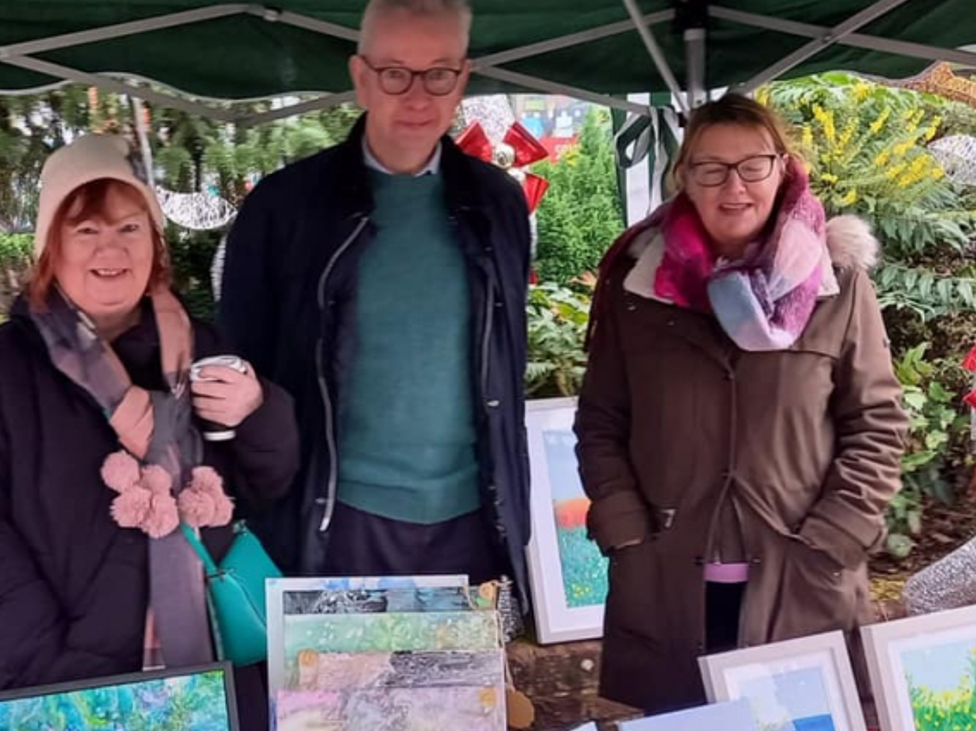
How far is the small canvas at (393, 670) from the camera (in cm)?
148.8
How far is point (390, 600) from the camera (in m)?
1.533
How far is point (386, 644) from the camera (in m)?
1.514
